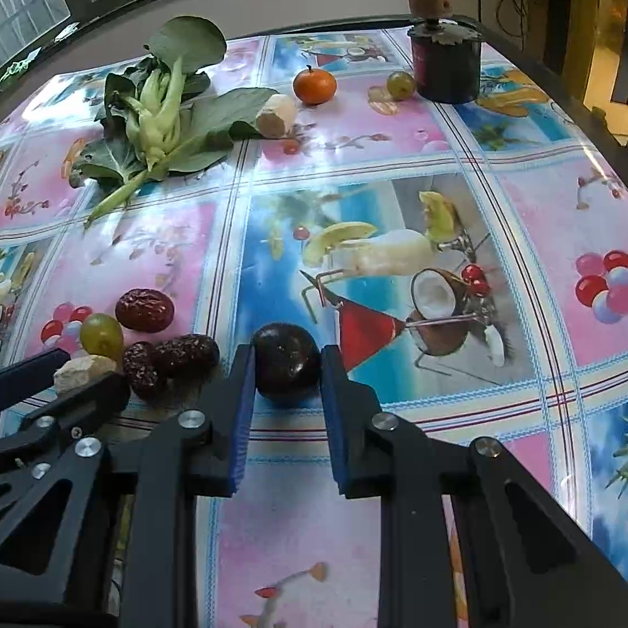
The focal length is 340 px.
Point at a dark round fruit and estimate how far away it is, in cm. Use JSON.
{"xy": [287, 361], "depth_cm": 10.7}
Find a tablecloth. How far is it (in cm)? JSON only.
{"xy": [569, 182], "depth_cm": 14.1}
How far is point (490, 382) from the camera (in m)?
0.105
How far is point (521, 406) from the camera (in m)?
0.096
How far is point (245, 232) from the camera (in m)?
0.175
